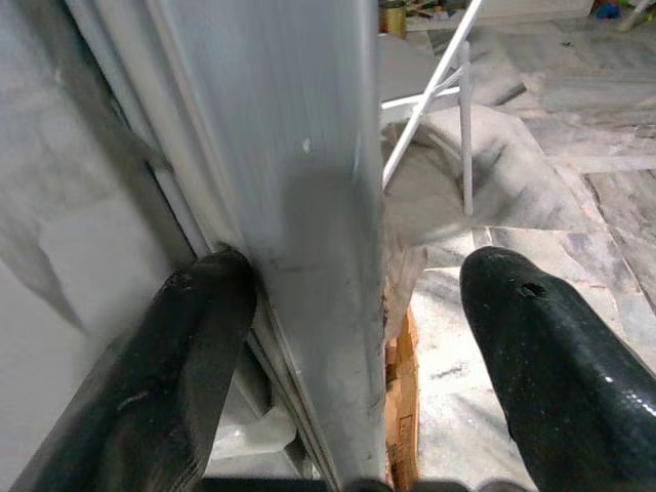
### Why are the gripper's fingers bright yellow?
They aren't yellow; they're black.

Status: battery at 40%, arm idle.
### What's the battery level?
It's 40%.

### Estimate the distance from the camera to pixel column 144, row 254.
9.0 cm

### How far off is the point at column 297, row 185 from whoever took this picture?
9.2 cm

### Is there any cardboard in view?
Yes, a torn piece of brown cardboard is visible near the bottom center.

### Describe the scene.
Two black gripper fingers reach in from the bottom, with the left one against a tall grey metallic panel or frame. To the right is a grey and white stone-look floor with white metal legs standing on it. A torn strip of brown cardboard lies beside the panel.

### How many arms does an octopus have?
An octopus has eight arms.

